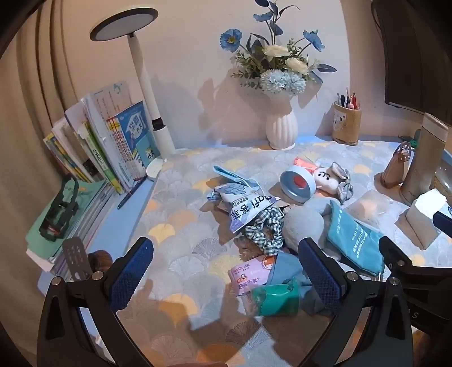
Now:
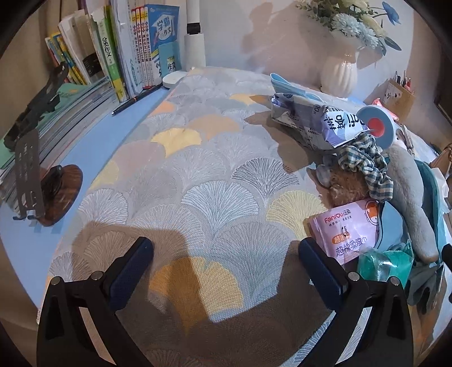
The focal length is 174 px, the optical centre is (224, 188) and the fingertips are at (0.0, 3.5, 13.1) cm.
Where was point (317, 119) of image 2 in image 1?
[230, 212]
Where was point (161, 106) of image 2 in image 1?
[149, 204]
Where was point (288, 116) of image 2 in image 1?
[222, 204]
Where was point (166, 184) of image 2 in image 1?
[160, 260]
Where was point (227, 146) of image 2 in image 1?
[189, 233]
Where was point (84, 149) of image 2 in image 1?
[104, 238]
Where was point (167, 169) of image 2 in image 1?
[159, 252]
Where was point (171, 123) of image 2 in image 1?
[157, 219]
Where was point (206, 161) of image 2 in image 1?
[178, 245]
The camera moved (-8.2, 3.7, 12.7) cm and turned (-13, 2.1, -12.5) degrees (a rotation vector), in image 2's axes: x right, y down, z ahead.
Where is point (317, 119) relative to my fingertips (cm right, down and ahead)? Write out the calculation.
Match in image 1: (230, 212)
Lens distortion: too large to triangulate
Depth by eye ≈ 12.6 cm
Right of the camera ≈ 8.0 cm
Down from the camera ≈ -5.9 cm
Offset = (right, down, depth) - fingertips = (8.0, -5.9, 12.6) - (0.0, 3.5, 13.1) = (8.0, -9.4, -0.5) cm
If I closed now, would that point be between the fingertips? no
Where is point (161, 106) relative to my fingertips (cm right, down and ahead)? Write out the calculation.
Match in image 1: (149, 204)
Lens distortion: too large to triangulate
Depth by eye ≈ 22.0 cm
Right of the camera ≈ -9.0 cm
Down from the camera ≈ -11.8 cm
Offset = (right, down, depth) - fingertips = (-9.0, -11.8, 22.0) - (0.0, 3.5, 13.1) = (-9.0, -15.3, 8.9) cm
If I closed now, would that point be between the fingertips? no
